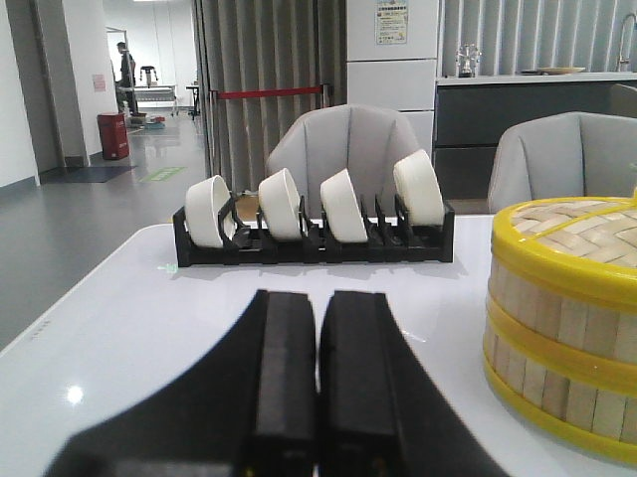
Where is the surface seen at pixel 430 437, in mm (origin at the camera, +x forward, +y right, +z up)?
(80, 18, -36)

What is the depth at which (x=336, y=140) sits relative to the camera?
1.69 meters

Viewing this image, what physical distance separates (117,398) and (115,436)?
41.5 cm

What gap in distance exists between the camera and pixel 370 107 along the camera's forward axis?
5.510 ft

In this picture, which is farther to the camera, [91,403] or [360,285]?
[360,285]

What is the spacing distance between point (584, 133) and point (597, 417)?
94.0cm

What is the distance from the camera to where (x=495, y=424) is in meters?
0.39

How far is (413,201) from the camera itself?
0.71 m

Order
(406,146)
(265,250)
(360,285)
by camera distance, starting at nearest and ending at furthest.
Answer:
(360,285)
(265,250)
(406,146)

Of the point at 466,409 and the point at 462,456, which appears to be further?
the point at 466,409

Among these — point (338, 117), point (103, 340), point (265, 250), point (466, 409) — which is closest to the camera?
point (466, 409)

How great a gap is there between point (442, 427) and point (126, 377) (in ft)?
1.48

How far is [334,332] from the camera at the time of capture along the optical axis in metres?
0.11

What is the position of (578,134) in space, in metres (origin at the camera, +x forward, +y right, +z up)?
(1.131, 0.596, 0.188)

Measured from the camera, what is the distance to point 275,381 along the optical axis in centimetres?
9.2

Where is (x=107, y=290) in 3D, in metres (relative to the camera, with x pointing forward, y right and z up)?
(0.656, -0.282, -0.099)

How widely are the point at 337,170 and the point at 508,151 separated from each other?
68.8cm

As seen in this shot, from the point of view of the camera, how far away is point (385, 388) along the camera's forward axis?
0.299 feet

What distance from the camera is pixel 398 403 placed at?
0.286 ft

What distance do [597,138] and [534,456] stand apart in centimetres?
95.5

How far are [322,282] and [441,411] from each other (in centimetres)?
58.1

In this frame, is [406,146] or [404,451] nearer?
[404,451]

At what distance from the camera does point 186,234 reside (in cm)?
72.1
